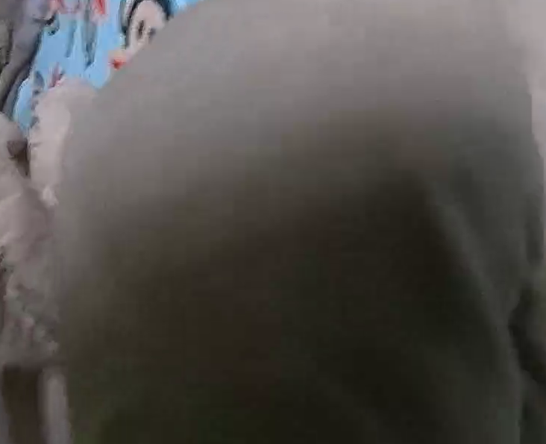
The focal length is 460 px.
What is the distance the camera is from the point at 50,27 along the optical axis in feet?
1.452

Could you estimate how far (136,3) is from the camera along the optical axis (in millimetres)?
197

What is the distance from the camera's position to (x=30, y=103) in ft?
1.808

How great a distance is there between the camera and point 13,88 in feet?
2.382

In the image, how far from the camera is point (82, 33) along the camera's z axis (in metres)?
0.282
